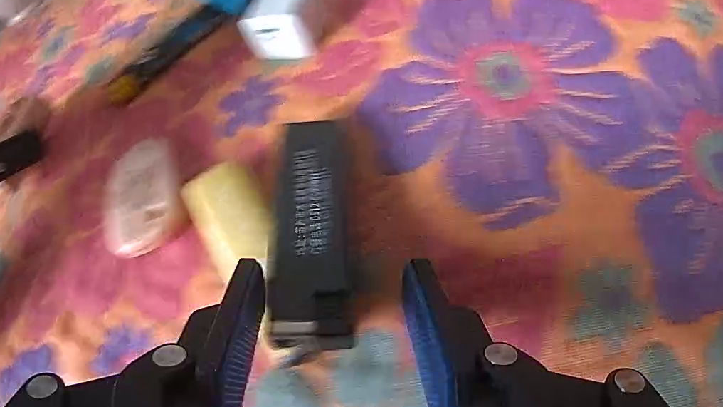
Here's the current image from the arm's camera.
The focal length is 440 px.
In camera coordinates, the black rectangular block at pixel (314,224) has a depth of 12.7 cm.
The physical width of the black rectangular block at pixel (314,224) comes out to 2.3 cm.
